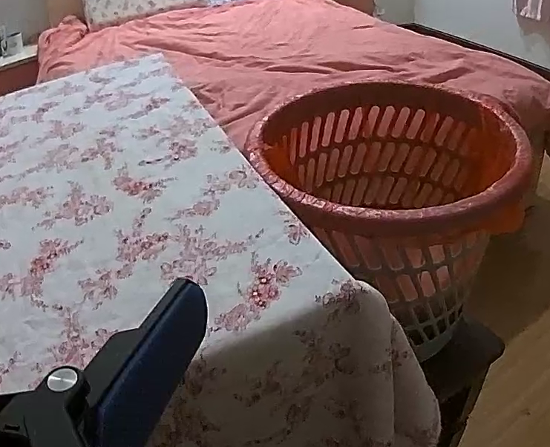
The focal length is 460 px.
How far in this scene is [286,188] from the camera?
34.4cm

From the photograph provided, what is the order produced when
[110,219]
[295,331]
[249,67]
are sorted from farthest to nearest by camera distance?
[249,67] → [110,219] → [295,331]

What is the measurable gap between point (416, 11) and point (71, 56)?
2461mm

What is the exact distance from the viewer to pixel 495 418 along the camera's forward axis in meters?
0.82

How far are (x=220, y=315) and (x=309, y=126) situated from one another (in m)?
0.31

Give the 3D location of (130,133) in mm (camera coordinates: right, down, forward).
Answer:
(-146, -82, 434)

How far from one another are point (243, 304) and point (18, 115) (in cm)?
45.3

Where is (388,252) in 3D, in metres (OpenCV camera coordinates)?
(0.084, 0.023, 0.336)

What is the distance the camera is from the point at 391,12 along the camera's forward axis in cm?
292.8

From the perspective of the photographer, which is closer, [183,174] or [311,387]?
[311,387]

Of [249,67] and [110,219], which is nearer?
[110,219]

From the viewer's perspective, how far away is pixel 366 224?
0.32 m

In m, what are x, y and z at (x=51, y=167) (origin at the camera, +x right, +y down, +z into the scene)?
(-0.214, -0.043, 0.395)

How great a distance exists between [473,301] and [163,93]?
0.93 m

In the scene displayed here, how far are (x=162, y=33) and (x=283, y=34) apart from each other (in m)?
0.55

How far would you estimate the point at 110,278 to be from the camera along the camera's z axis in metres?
0.27

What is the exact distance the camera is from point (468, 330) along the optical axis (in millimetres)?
515

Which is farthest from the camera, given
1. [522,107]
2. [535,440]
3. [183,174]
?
[522,107]

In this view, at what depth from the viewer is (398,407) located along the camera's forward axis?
11.64 inches

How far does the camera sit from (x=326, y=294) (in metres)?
0.24

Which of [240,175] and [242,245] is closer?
[242,245]

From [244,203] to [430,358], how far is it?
1.028ft

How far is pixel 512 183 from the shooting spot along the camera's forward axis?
318 mm
